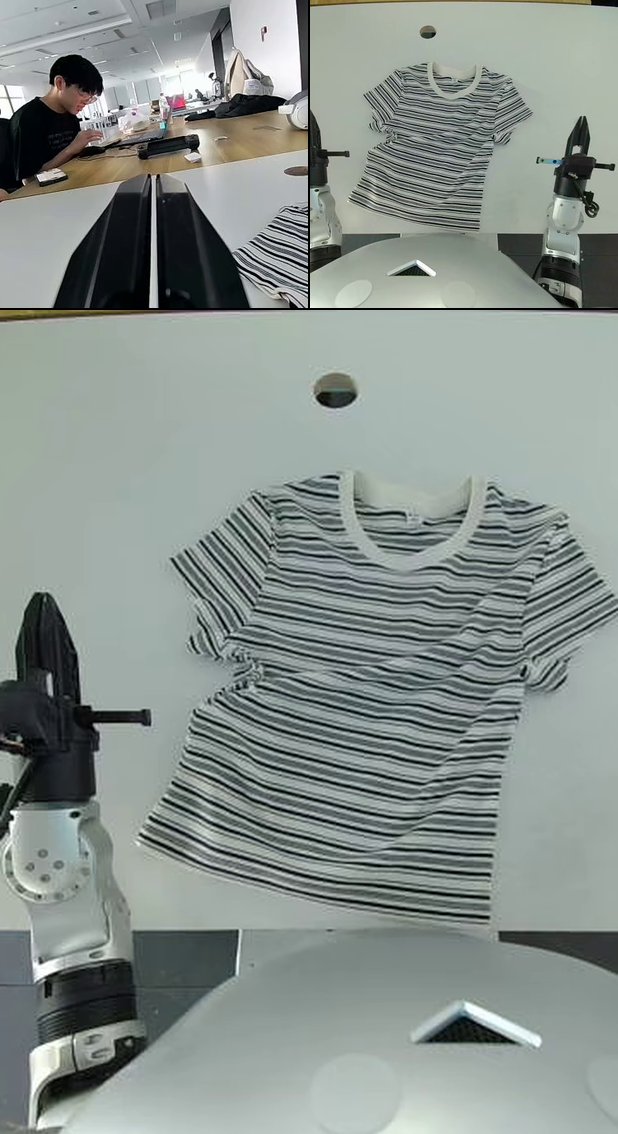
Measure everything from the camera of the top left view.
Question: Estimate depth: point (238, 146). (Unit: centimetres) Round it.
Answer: roughly 68 centimetres

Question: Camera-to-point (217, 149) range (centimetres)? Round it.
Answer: roughly 69 centimetres

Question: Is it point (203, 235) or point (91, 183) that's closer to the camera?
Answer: point (203, 235)

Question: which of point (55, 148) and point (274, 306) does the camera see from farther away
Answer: point (55, 148)

